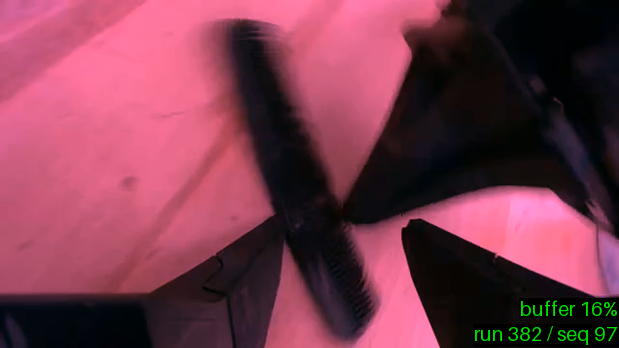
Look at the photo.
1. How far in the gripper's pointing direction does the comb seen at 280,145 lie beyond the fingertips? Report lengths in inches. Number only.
0.6
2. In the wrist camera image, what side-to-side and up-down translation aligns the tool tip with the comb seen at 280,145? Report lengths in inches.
0.8 to the left / 1.0 up
